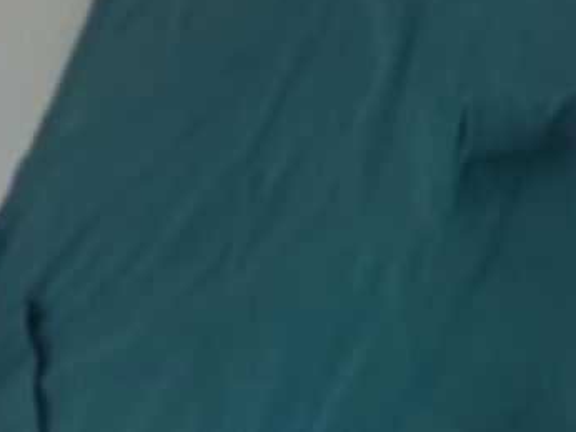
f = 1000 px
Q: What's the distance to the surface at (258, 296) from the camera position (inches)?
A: Close to 16.9 inches.
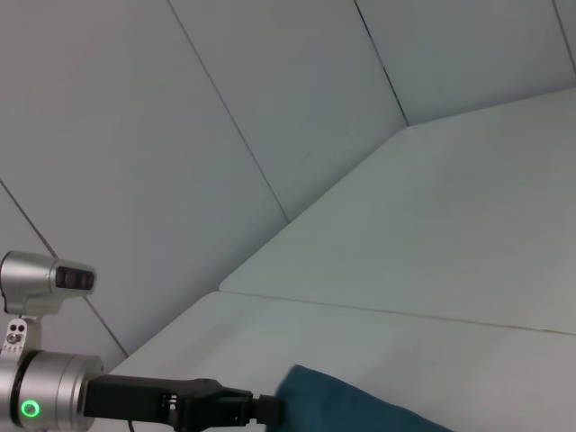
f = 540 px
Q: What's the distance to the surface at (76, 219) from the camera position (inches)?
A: Close to 33.7 inches.
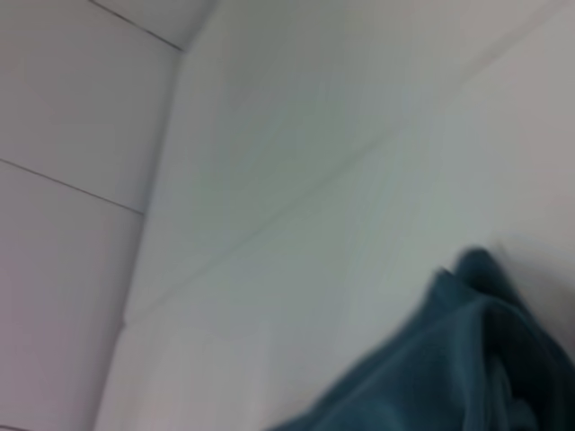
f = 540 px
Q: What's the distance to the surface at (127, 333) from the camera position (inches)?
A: Close to 33.5 inches.
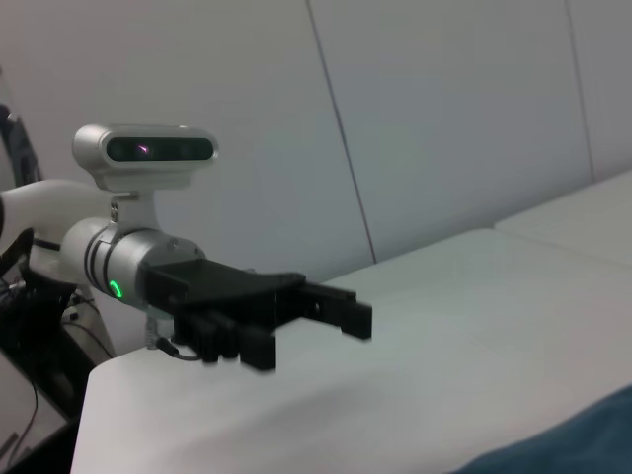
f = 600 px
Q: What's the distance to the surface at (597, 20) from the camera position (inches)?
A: Close to 36.5 inches.
